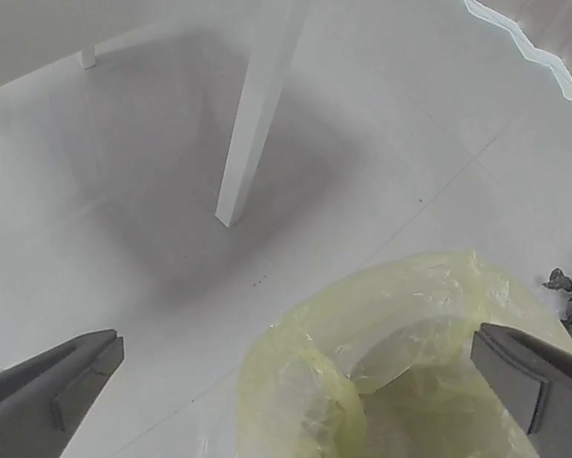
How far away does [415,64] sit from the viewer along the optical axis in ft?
2.636

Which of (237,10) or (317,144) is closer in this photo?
(317,144)

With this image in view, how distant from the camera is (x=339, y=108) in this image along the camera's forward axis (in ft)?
2.178

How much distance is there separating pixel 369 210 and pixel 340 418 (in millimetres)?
402

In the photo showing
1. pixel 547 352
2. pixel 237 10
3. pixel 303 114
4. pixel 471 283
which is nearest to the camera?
pixel 547 352

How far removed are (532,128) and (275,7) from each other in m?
0.856

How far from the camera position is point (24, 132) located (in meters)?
0.480

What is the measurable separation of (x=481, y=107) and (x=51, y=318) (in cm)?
90.3

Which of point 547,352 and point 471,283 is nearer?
point 547,352

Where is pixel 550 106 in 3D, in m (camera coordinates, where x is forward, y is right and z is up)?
(0.904, 0.743, 0.310)

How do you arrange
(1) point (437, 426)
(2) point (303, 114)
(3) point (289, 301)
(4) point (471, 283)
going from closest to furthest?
(4) point (471, 283) → (1) point (437, 426) → (3) point (289, 301) → (2) point (303, 114)

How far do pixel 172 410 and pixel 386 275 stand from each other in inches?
11.18

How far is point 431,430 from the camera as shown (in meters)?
0.362

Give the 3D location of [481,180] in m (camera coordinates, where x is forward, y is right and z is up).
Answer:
(0.679, 0.372, 0.082)

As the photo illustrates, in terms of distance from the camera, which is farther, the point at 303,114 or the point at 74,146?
the point at 303,114

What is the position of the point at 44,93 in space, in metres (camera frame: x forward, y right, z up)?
(0.515, -0.384, 0.198)

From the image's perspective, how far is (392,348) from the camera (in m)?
0.236

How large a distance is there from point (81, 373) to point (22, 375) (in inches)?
0.61

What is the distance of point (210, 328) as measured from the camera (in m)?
0.446

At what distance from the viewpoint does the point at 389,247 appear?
560 mm

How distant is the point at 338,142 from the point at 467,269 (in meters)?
0.398

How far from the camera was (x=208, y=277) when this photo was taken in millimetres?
471

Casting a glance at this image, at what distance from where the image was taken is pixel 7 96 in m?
0.496
